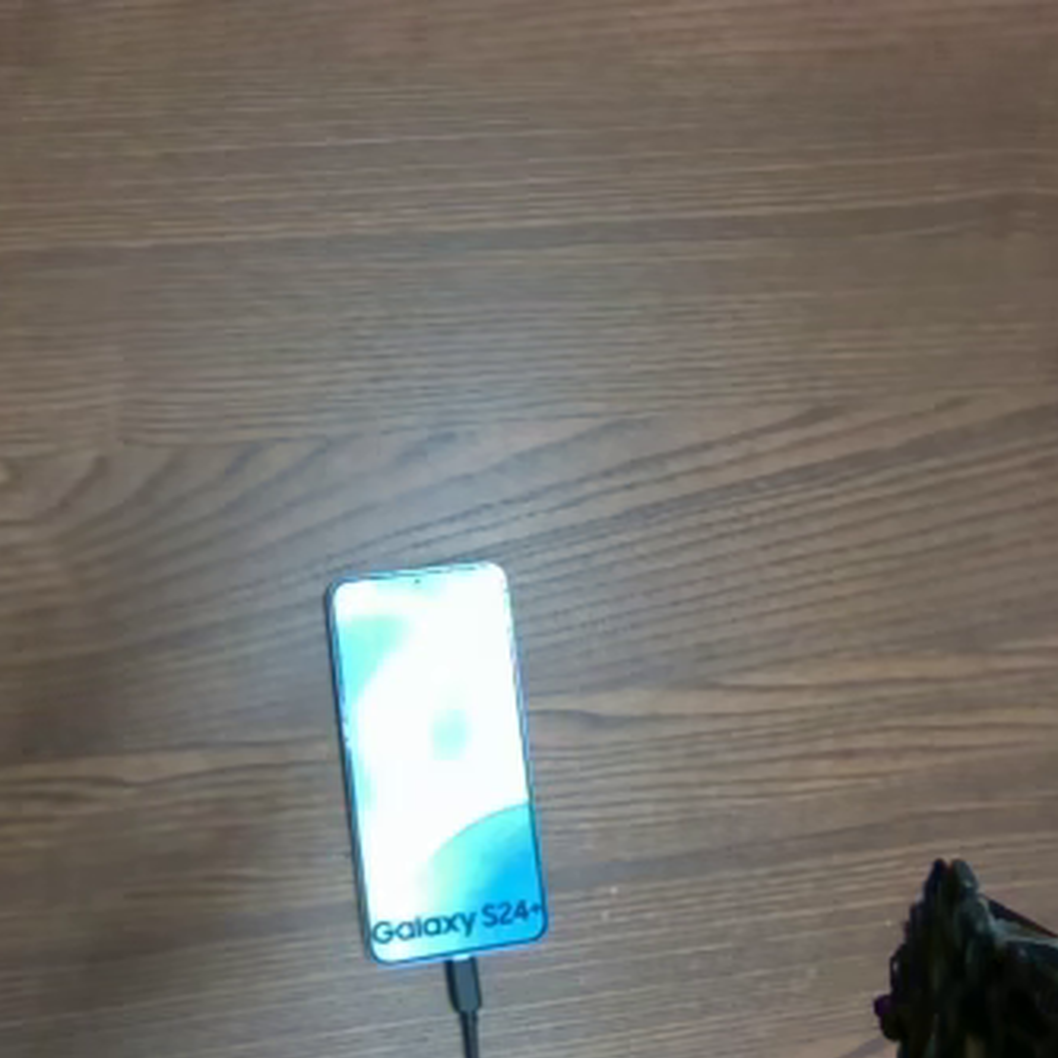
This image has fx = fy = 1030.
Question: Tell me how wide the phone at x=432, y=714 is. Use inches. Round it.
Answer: 3 in.

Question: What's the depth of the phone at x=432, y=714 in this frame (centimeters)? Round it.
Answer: 43 cm.

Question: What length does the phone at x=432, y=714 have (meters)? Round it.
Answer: 0.16 m.

